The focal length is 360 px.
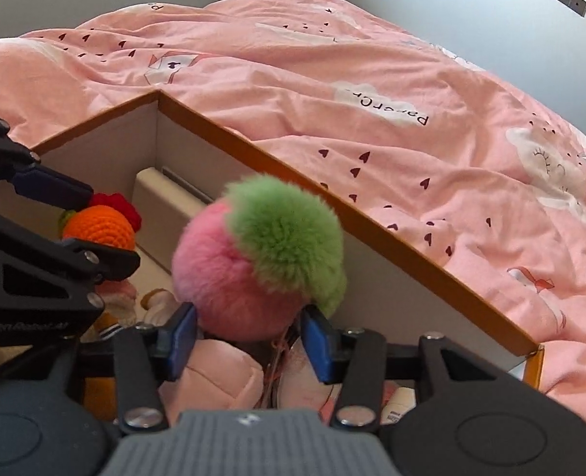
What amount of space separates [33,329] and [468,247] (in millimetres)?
362

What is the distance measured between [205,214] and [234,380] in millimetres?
77

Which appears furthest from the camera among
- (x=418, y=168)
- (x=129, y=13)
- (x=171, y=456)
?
(x=129, y=13)

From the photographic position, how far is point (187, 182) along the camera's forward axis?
0.259 meters

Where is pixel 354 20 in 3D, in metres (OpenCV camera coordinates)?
(0.195, -0.627, 0.902)

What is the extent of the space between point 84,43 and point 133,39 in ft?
0.273

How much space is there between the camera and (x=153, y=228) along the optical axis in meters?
0.248

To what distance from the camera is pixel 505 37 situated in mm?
1377

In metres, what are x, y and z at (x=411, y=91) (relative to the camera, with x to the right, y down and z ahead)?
(0.202, -0.238, 0.539)

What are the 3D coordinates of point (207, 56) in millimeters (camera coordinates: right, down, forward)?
(-119, -263, 464)

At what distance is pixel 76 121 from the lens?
1.011 ft

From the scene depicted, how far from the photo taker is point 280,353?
0.178m

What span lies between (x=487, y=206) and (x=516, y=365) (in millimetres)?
277

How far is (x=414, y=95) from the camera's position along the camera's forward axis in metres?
0.536

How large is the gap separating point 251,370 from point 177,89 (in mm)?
362

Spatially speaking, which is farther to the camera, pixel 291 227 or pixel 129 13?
pixel 129 13

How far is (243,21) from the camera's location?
2.005ft

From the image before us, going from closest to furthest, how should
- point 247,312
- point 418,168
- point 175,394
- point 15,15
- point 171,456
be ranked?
1. point 171,456
2. point 175,394
3. point 247,312
4. point 418,168
5. point 15,15

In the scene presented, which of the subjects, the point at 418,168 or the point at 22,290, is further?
the point at 418,168

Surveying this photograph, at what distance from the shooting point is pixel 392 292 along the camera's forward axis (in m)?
0.203

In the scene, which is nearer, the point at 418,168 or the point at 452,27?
the point at 418,168

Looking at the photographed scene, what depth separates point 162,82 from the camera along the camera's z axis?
415 millimetres

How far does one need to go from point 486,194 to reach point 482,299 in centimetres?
30.0
